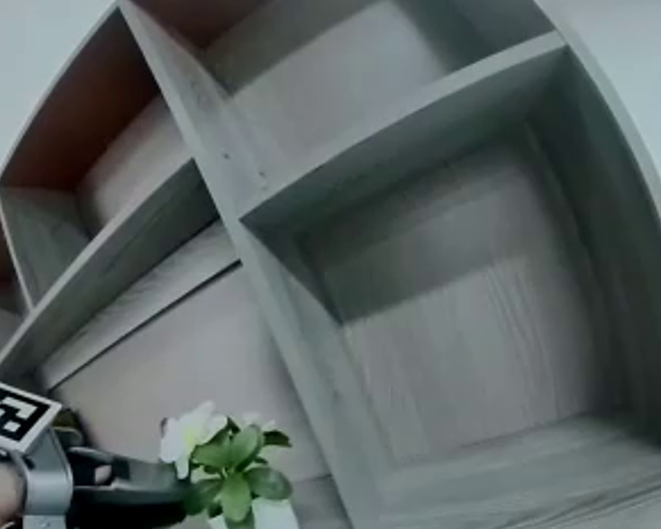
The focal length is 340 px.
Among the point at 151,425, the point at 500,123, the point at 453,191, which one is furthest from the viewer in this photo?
the point at 151,425

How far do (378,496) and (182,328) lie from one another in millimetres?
312

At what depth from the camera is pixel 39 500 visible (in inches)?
4.47

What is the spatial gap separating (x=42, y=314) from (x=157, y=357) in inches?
6.59

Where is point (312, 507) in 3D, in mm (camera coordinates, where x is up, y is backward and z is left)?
(-238, -286, 9)

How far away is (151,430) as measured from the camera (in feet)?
1.419

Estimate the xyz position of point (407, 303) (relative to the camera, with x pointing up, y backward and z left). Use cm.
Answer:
(-3.5, -34.2, -7.5)

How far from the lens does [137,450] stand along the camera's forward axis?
0.443 metres

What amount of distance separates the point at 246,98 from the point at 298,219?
189 mm

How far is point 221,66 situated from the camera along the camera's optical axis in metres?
0.407

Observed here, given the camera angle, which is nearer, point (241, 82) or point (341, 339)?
point (341, 339)

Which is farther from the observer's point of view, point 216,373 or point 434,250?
point 216,373

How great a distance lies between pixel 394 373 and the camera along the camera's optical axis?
0.341 meters

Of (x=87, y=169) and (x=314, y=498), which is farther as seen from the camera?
(x=87, y=169)

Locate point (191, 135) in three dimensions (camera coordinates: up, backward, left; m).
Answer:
(0.105, -0.259, 0.101)

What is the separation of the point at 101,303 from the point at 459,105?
45.9 cm

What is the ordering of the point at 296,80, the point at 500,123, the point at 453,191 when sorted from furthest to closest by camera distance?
the point at 296,80 > the point at 453,191 > the point at 500,123

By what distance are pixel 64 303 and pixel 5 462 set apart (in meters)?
0.271

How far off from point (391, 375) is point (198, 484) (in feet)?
0.709

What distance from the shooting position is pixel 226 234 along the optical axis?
1.252 ft

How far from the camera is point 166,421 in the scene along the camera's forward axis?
1.320ft

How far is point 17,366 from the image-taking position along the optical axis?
0.425 m

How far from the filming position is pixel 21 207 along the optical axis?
0.382 metres
